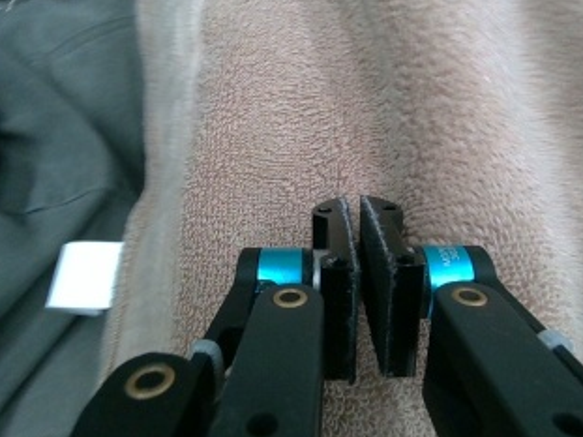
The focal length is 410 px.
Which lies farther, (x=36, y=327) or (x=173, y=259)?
(x=36, y=327)

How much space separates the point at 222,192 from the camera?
0.121 metres

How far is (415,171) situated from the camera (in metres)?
0.119

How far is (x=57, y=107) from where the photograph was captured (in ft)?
0.856

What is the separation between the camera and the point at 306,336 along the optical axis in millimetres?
62

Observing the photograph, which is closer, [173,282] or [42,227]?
[173,282]

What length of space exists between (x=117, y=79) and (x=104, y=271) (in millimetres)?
136

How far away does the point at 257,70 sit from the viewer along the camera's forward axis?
0.483ft

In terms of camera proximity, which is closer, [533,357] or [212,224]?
[533,357]

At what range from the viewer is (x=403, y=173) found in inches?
4.77

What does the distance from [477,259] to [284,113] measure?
81 millimetres

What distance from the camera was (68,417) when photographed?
0.593 feet

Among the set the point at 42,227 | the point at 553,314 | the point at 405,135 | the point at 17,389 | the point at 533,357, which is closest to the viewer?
the point at 533,357

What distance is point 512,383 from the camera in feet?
0.165

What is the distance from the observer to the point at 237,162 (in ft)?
0.410

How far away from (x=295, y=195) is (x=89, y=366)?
13.8 centimetres

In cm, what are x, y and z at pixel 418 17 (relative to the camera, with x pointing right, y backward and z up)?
(4.5, -14.0, 7.0)

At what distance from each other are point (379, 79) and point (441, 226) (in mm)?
60

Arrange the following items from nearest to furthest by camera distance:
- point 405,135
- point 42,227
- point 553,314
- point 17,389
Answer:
point 553,314 → point 405,135 → point 17,389 → point 42,227

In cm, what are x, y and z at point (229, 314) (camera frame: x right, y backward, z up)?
(-1.1, -7.4, -1.7)

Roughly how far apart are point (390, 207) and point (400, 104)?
4.8 cm

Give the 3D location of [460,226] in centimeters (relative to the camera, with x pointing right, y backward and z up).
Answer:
(4.6, -10.8, -0.2)
